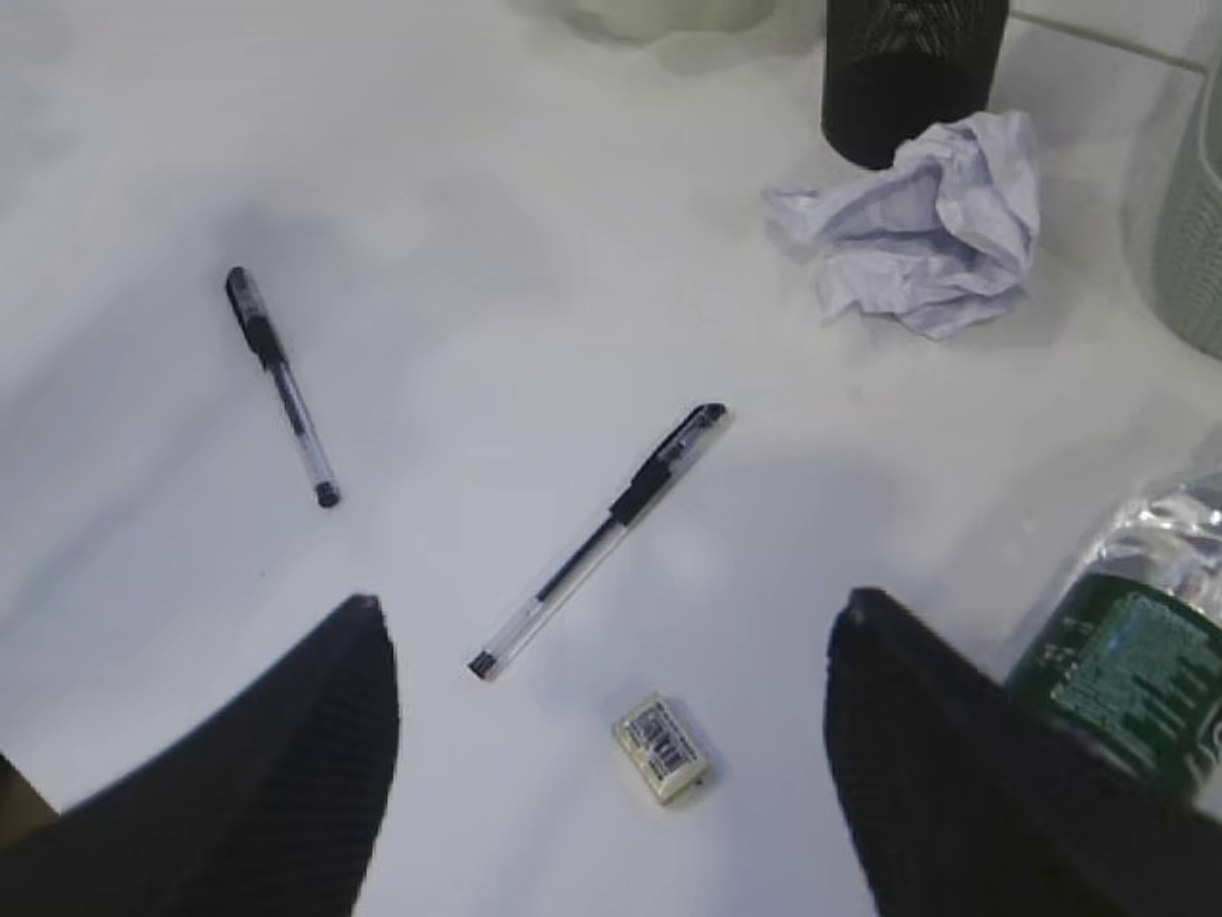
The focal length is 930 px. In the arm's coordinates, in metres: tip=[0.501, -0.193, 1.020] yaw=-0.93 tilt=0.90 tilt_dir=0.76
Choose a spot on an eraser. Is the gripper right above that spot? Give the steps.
Eraser: pixel (659, 747)
Spot straight below the gripper: (689, 790)
Gap right in the image ≈ -0.009 m
Gap up in the image ≈ 0.014 m
Image right, in the arm's axes = (cos(yaw), sin(yaw)) = (cos(-0.93), sin(-0.93)) = (0.598, -0.802)
Image up, in the arm's axes = (-sin(yaw), cos(yaw)) = (0.802, 0.598)
Move = gap right × image right + gap up × image up = -0.009 × (0.598, -0.802) + 0.014 × (0.802, 0.598) = (0.006, 0.016) m
Goal = tip + move = (0.501, -0.193) + (0.006, 0.016) = (0.507, -0.177) m
Distance to move = √(0.006² + 0.016²) = 0.017 m
Lined up (within 0.02 m)? 0.017 < 0.02, so yes
